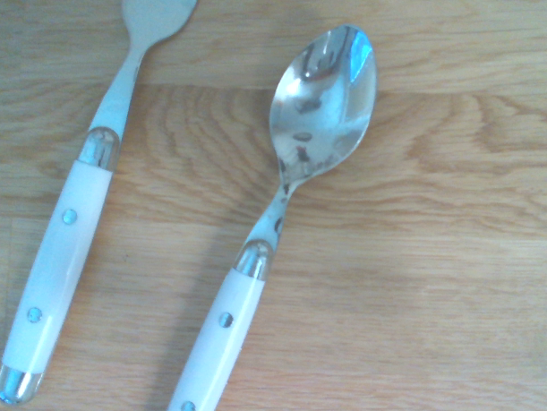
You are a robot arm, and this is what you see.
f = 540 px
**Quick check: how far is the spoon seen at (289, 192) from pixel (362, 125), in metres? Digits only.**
0.03

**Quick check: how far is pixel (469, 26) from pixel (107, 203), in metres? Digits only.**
0.15

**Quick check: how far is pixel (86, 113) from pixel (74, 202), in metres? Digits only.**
0.04

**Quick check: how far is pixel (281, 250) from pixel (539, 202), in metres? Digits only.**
0.09

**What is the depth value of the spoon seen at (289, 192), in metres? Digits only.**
0.19

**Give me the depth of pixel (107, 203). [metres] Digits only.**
0.20

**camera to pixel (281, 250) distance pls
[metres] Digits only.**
0.20

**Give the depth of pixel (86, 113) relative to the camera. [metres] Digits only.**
0.20

